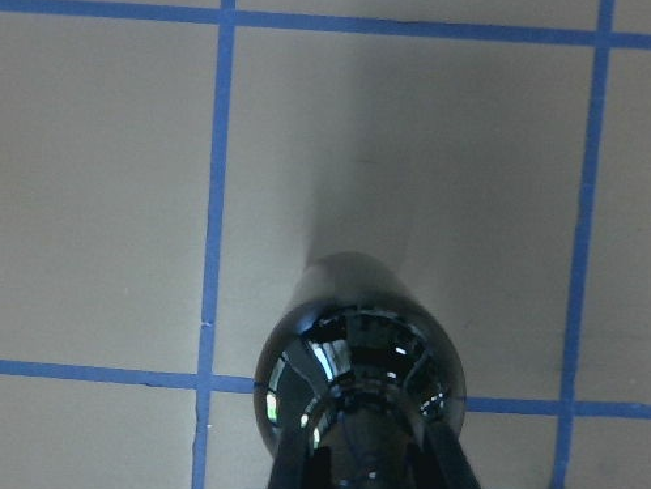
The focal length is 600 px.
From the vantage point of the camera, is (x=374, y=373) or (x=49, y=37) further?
(x=49, y=37)

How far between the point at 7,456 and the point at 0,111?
238 millimetres

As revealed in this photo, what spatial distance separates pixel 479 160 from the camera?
1.326ft

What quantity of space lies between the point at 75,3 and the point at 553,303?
37.7 centimetres

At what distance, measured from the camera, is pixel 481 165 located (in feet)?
1.327

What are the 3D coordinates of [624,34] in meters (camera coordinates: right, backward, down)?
(0.196, -0.399, -0.138)

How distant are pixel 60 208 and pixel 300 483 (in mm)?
335

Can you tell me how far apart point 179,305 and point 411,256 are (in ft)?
0.527

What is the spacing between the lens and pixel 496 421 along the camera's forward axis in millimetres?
417

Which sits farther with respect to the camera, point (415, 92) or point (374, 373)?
point (415, 92)

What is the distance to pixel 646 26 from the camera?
0.398 meters

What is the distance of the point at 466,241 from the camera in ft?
1.339

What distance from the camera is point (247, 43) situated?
0.398m

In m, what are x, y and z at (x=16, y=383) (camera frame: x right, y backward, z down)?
(-0.213, -0.415, 0.096)

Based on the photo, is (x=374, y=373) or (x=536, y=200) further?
(x=536, y=200)

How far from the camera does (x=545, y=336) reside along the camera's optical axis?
1.355 feet

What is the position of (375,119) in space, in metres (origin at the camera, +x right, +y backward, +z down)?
(0.033, -0.402, -0.083)

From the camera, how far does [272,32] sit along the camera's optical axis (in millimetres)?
398

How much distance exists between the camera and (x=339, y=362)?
19.3cm

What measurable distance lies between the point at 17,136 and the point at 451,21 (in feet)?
0.979

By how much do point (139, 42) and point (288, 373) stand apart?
0.941ft
